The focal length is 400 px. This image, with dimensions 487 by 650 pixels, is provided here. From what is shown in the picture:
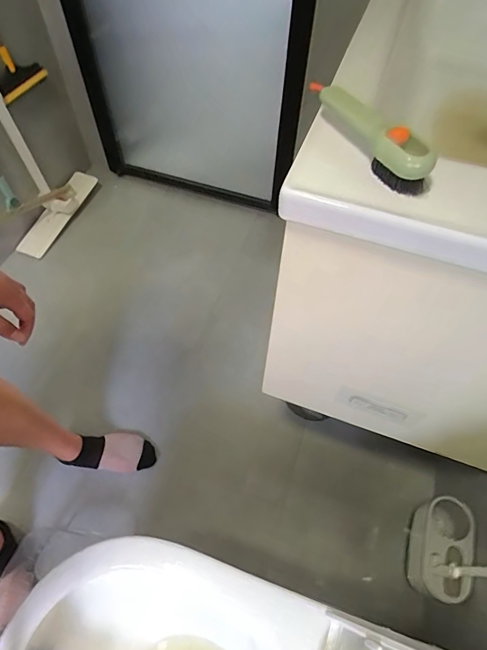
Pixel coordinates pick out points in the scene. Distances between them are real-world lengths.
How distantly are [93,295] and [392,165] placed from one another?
4.084 feet

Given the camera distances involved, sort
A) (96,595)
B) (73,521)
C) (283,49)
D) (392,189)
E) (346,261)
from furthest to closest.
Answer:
(283,49) → (73,521) → (96,595) → (346,261) → (392,189)

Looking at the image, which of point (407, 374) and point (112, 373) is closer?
point (407, 374)

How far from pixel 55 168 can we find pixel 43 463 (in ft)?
3.400

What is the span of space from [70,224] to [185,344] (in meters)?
0.740

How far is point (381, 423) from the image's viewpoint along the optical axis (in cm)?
75.8

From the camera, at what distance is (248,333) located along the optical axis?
1316 mm

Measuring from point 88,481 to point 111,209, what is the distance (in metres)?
1.099

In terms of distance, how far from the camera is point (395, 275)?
0.461m

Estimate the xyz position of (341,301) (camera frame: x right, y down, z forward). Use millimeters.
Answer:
(134, -33, 545)

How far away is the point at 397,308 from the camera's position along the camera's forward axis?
51.9cm

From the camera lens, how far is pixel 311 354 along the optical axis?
2.215ft

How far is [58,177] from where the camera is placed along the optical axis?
149.1 centimetres

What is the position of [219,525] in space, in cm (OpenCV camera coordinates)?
(-6.2, 51.9, 102.7)

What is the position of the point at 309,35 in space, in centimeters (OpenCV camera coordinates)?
(17.9, -77.9, 106.6)

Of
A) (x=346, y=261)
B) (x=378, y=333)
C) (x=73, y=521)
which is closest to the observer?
(x=346, y=261)

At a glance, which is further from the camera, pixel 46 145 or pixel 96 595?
pixel 46 145

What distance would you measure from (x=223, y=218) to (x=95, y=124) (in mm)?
620

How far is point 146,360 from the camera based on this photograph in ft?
4.357

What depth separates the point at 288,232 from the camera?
1.470ft

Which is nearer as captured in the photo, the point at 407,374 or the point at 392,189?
the point at 392,189

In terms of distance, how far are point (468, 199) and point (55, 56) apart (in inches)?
59.74

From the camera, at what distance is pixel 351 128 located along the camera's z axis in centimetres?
44.3
